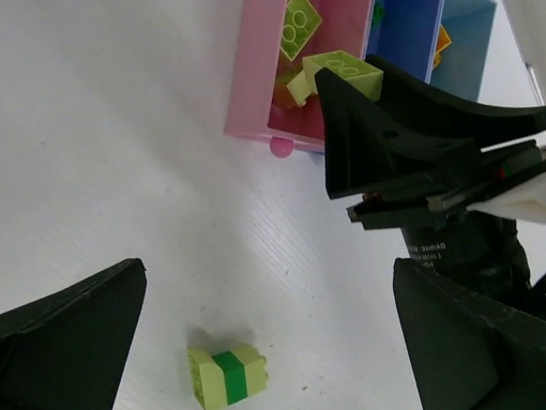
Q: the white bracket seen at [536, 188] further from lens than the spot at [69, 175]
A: no
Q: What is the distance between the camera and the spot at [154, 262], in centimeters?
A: 33.3 cm
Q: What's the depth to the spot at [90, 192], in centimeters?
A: 30.4 cm
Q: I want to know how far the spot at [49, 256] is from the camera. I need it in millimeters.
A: 295 mm
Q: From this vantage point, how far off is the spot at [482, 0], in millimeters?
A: 385 mm
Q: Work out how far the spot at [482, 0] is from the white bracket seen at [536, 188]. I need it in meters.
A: 0.295 m
